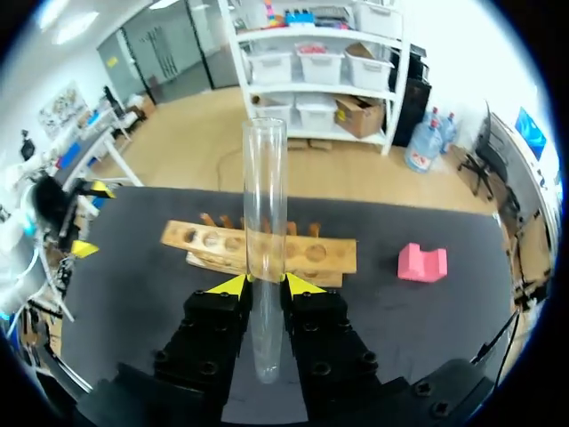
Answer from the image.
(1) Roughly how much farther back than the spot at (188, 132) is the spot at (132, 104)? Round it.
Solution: Around 0.4 m, I think.
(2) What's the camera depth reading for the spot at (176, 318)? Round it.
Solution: Looks like 0.2 m.
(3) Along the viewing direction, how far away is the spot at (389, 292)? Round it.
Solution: 0.2 m.
